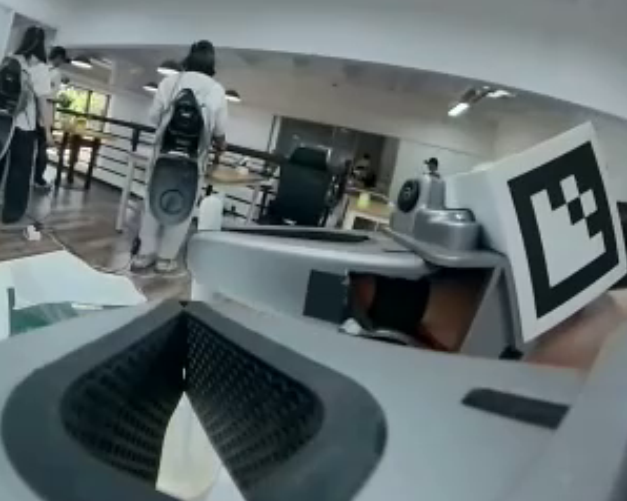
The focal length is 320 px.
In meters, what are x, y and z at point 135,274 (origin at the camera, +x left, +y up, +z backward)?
(1.310, -0.251, -2.230)

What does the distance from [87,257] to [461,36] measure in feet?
13.70

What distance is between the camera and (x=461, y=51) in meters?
3.08

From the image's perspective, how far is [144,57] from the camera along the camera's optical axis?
407.5 centimetres

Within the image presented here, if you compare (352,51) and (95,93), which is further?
(95,93)

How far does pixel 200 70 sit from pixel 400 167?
15.808 feet

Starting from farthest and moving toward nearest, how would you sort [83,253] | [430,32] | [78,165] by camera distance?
[78,165]
[430,32]
[83,253]

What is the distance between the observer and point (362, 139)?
5570mm

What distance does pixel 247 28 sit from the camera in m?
3.15

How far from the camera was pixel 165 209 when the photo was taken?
204.0 centimetres

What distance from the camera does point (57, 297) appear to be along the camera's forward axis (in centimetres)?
28.2

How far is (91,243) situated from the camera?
2.24 meters

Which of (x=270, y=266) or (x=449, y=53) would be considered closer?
(x=270, y=266)

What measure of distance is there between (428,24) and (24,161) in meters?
4.21

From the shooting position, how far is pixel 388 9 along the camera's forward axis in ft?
9.81

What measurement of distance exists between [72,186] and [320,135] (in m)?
4.22

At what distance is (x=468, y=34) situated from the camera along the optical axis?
9.907ft

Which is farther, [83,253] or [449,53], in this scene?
[449,53]

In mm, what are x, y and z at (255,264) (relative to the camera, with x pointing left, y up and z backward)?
(26, -7, -148)

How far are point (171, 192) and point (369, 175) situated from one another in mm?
4305

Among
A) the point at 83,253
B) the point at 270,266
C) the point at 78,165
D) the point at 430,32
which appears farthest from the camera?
the point at 78,165

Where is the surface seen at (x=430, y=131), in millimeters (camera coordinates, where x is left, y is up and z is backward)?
(-2286, 2063, -5986)

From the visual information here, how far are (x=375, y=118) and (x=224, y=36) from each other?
3311 millimetres
